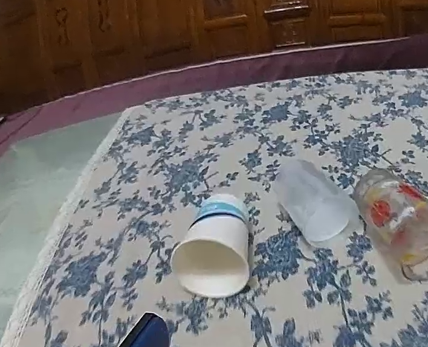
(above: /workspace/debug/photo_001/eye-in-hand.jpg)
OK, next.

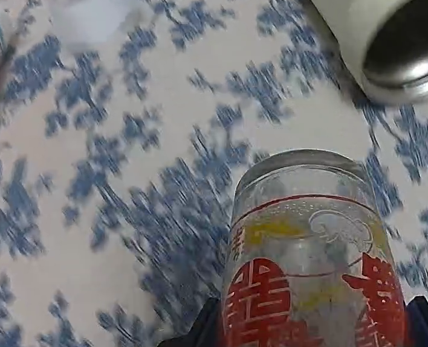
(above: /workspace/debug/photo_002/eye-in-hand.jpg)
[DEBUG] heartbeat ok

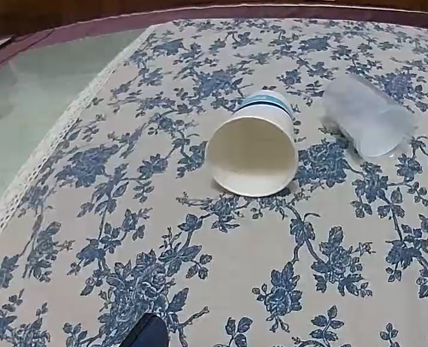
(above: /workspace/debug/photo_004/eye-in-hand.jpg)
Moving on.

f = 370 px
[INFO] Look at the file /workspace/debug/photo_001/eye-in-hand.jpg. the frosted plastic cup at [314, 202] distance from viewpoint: 33.9 centimeters
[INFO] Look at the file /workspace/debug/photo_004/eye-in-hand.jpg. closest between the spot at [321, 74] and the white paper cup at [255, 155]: The white paper cup at [255, 155]
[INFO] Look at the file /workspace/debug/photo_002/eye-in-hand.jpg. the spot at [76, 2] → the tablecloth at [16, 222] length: 14.1 centimeters
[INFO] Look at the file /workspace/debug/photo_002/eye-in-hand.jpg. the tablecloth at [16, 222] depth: 18.4 centimeters
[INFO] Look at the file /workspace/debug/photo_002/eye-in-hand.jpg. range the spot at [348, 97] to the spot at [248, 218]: 13.2 centimeters
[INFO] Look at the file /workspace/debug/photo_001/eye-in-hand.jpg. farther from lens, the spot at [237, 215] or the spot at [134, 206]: The spot at [134, 206]
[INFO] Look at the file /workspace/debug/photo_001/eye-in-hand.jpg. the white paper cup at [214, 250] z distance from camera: 31.2 centimeters
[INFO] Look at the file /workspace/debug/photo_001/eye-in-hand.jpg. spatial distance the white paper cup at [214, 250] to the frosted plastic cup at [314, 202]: 10.6 centimeters
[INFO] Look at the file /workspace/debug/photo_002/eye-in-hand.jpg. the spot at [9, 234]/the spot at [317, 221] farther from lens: The spot at [9, 234]
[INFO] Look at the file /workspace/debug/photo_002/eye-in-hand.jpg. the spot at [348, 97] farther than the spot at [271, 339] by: 12.8 centimeters
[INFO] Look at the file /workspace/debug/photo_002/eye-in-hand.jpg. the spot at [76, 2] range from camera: 22.0 centimeters
